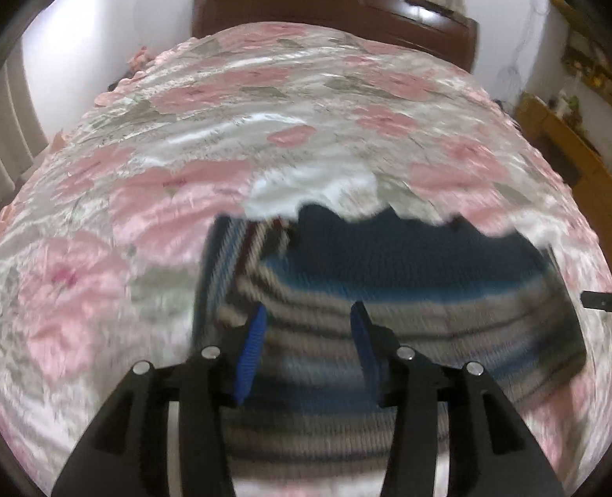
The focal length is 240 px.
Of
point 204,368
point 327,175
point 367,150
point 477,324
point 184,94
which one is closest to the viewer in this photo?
point 204,368

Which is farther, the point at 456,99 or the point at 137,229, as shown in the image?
the point at 456,99

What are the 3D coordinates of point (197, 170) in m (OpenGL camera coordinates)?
(-0.149, 0.107, -0.293)

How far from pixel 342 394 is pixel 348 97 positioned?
1.974 ft

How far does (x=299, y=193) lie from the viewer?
29.0 centimetres

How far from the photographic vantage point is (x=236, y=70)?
54.8 centimetres

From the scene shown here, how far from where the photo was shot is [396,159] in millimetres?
376

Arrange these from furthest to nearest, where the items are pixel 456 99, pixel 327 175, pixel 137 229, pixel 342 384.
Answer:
pixel 456 99 > pixel 327 175 > pixel 137 229 > pixel 342 384

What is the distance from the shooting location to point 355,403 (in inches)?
6.25

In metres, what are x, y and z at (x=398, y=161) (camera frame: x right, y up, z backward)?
(0.159, 0.151, -0.375)

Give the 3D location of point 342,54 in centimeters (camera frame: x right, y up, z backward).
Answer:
(14.4, 77.8, -72.5)

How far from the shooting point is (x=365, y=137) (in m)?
0.40

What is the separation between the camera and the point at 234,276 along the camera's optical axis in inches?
7.91

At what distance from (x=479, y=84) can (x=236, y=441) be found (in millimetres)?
1618

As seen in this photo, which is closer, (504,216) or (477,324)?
(477,324)

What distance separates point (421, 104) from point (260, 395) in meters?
0.76

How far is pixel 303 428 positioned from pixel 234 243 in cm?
17.1

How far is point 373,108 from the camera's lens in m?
0.49

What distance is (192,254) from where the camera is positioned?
0.23 metres

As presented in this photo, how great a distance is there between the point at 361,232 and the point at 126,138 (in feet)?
1.49

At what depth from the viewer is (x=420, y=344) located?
0.618 feet
